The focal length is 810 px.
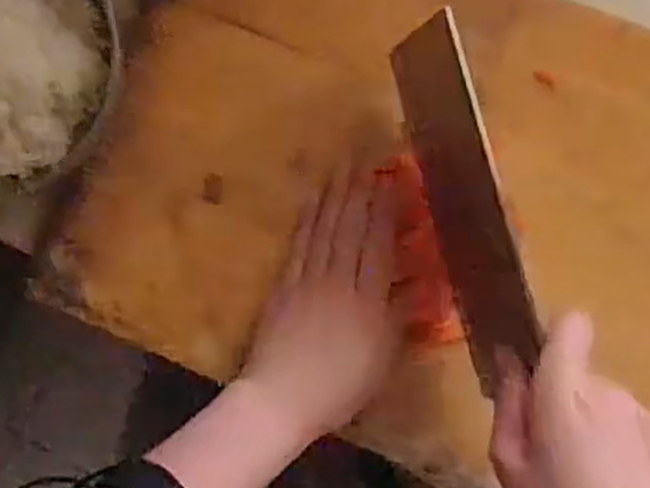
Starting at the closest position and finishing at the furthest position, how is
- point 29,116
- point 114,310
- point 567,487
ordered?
point 567,487
point 29,116
point 114,310

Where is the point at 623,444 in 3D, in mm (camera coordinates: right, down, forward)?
(127, 86, 392)

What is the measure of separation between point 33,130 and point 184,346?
0.571ft

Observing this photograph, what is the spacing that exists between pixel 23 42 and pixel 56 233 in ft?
0.41

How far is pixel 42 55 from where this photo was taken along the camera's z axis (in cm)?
47.2

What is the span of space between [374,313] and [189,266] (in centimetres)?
12.7

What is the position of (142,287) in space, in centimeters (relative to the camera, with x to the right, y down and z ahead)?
(-12.1, 2.9, 53.0)

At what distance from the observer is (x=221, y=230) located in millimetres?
540

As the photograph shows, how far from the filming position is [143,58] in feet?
1.70

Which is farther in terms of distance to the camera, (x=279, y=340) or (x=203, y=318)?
(x=203, y=318)

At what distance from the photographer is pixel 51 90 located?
0.48m

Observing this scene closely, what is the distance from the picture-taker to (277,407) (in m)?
0.46

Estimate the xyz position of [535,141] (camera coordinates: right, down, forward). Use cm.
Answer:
(13.0, -6.6, 54.6)

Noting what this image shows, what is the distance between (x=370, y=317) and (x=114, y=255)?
16.9 cm

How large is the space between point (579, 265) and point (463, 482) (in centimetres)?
15.4

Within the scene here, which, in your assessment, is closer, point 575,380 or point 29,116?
point 575,380

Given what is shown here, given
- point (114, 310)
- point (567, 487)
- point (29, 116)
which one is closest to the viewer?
point (567, 487)

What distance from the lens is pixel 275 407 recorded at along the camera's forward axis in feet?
1.52

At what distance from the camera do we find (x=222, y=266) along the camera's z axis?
54.3cm

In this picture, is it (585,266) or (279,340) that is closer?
(279,340)

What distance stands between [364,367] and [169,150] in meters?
0.18

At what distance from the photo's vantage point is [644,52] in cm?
53.3

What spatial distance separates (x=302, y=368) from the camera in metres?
0.48
